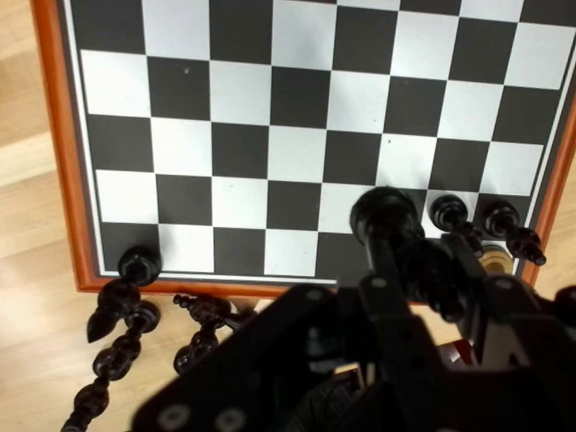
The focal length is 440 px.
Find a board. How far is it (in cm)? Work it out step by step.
Location: (294, 155)
Edge pixels: (73, 147), (562, 147)
Size in the image = 562 - 73 = 489 px
Actual size: about 34.6 cm
Distance = focal length * actual size / size in the image = 440 * 34.6 / 489 = 31.1 cm
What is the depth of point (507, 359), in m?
0.103
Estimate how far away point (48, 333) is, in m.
0.385
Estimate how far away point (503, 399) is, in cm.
8.6
